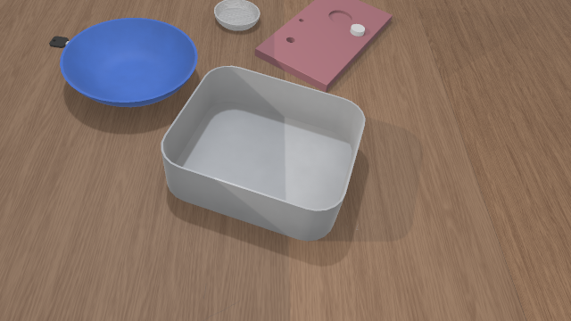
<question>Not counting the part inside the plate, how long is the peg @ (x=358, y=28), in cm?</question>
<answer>About 0.7 cm</answer>
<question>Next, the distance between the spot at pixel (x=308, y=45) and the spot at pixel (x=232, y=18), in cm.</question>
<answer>About 12.4 cm</answer>
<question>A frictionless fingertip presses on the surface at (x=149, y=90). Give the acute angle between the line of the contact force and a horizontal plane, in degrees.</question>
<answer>About 90 deg</answer>
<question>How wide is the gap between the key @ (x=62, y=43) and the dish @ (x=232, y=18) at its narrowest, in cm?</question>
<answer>About 18.1 cm</answer>
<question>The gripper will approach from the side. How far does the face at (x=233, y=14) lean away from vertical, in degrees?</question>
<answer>About 90 deg</answer>
